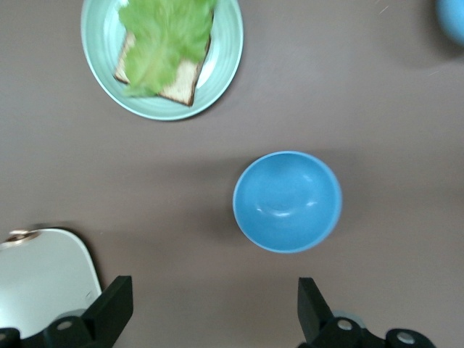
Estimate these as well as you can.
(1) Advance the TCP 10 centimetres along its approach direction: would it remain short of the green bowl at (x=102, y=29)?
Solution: yes
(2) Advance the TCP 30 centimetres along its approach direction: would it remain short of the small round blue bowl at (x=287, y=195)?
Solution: no
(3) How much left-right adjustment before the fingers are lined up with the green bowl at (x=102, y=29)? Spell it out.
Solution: left: sixteen centimetres
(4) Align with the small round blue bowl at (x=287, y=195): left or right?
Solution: right
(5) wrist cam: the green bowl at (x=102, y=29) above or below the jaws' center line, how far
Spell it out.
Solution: up: twenty-three centimetres
